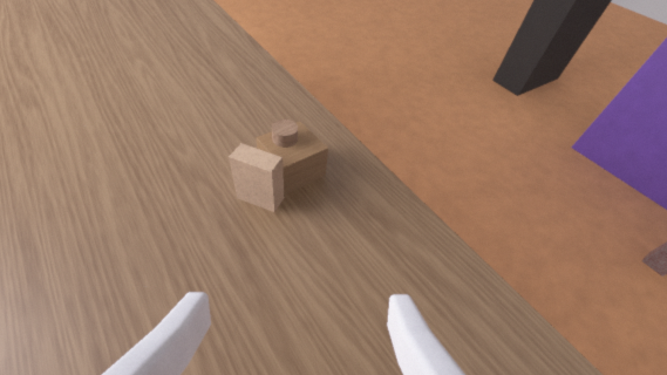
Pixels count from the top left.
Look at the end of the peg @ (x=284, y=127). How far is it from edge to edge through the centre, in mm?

39

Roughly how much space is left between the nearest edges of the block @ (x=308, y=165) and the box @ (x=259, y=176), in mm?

6

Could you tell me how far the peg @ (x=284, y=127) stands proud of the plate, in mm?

22

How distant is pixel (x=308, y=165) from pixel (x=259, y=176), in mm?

90

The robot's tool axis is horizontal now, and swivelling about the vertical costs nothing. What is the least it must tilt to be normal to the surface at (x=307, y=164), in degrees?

1

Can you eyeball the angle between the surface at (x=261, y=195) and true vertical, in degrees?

0

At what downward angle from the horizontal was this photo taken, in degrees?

47

